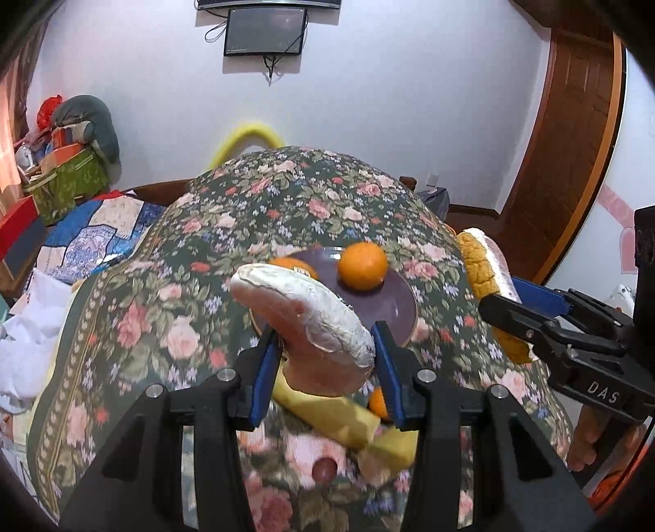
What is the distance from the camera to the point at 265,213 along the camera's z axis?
0.448 meters

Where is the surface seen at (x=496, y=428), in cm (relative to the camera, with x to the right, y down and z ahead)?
(4.6, 4.5, 4.6)

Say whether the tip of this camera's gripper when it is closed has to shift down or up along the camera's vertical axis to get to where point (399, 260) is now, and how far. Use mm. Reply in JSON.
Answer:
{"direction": "up", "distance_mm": 40}

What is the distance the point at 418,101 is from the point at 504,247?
1305 millimetres

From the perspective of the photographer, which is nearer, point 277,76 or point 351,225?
point 351,225

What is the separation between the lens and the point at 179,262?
1.025 feet

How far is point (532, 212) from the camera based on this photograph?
1561 mm

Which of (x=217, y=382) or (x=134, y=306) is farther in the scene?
(x=134, y=306)

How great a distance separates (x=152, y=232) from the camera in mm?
464

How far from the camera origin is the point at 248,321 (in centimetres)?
26.2

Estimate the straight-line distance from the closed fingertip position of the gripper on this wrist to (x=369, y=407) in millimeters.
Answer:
117

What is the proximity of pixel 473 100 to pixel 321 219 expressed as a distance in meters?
1.705

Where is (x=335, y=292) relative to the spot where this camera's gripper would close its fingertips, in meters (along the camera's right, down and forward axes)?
(0.010, 0.002, 0.188)

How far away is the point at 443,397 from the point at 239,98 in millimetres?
1486

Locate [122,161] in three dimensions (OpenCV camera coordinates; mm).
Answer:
(-1298, -643, 1089)

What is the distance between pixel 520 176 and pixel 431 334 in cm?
221.6

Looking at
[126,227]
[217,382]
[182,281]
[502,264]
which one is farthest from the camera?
[126,227]

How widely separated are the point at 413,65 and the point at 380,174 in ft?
3.635

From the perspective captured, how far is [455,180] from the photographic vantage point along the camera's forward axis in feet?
5.713

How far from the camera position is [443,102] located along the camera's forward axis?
128.3cm

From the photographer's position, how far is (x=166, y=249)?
396 mm

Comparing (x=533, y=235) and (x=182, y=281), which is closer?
(x=182, y=281)

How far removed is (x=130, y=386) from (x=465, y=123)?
2.048 metres

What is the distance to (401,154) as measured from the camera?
152.7 cm

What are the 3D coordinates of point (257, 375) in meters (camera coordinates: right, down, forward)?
(-0.024, 0.038, 0.078)

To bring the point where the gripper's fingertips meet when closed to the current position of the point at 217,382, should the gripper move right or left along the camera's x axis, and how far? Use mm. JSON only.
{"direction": "left", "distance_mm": 36}

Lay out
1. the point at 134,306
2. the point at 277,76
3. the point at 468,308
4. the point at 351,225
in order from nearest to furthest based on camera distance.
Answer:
1. the point at 134,306
2. the point at 468,308
3. the point at 351,225
4. the point at 277,76
